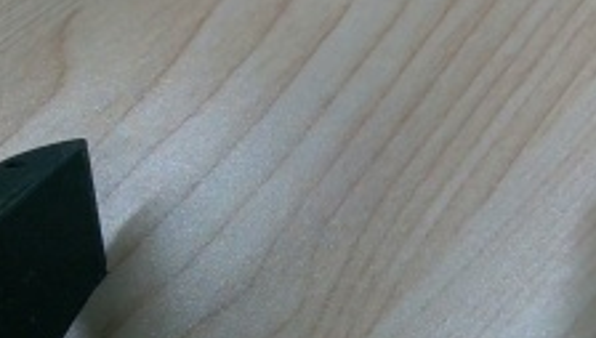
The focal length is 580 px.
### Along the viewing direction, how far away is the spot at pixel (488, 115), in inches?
Maybe 4.2 inches.

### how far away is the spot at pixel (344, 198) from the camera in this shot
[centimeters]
10.2 centimeters from the camera.

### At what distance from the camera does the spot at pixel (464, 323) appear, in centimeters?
The depth is 9.2 centimeters.

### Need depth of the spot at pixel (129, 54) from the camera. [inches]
Somewhere near 4.6 inches.

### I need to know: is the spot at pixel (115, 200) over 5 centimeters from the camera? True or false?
true

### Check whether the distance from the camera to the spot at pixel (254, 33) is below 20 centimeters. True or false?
true

